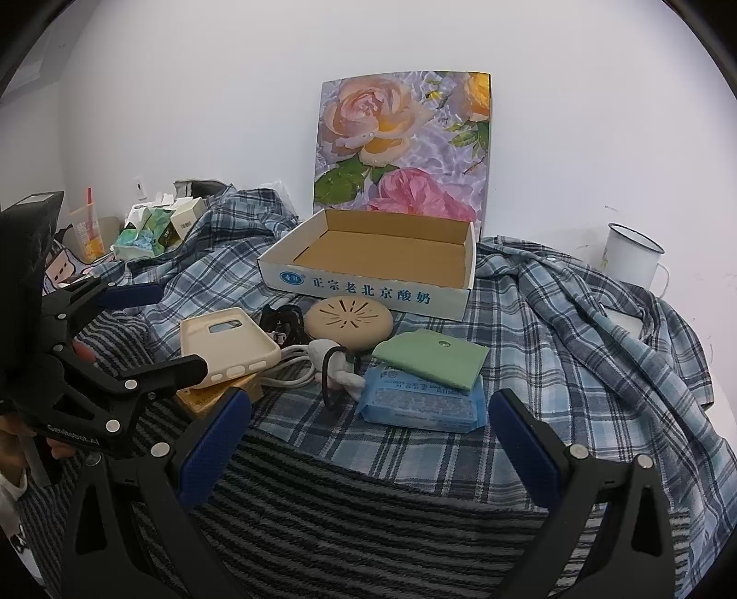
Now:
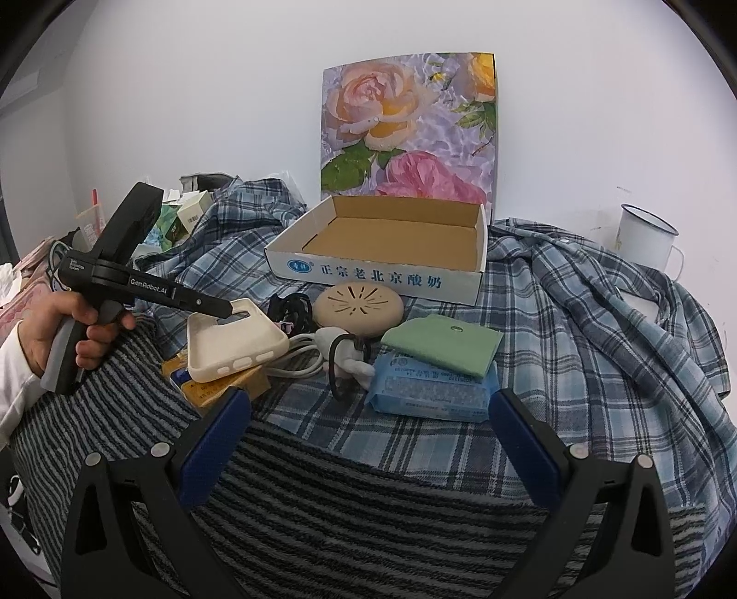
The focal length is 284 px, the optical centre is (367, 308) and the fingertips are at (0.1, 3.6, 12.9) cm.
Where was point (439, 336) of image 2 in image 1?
[427, 350]
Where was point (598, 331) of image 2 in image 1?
[582, 347]
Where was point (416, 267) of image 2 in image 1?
[406, 282]
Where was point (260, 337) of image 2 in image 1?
[252, 346]
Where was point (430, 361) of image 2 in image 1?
[419, 373]
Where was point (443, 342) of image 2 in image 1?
[431, 356]
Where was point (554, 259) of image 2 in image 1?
[541, 277]
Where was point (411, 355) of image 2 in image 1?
[400, 367]
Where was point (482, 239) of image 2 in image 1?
[470, 256]
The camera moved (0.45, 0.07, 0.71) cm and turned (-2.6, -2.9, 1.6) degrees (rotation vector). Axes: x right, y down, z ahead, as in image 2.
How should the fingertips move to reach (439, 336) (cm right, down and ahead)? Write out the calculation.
Same point in image 1: (427, 350)
Lens distortion: small
Without the rotation = (427, 350) rotated by (2.6, 2.9, -1.6) degrees = (443, 335)
Disparity in x = 443 - 439 = 4 px, too small to triangulate
Depth by eye ~ 18.9 cm
Right of the camera ~ 4.9 cm
Down from the camera ~ 2.0 cm
Offset = (right, down, depth) - fingertips = (4.9, 2.0, 18.9) - (0.1, 3.6, 12.9) = (4.8, -1.6, 6.0) cm
Is that point where the fingertips would close? no
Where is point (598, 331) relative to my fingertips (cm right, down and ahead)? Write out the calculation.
Same point in image 1: (582, 347)
Lens distortion: too large to triangulate
Depth by eye ~ 19.3 cm
Right of the camera ~ 20.9 cm
Down from the camera ~ 2.1 cm
Offset = (right, down, depth) - fingertips = (20.9, 2.1, 19.3) - (0.1, 3.6, 12.9) = (20.8, -1.5, 6.4) cm
Is that point where the fingertips would close? no
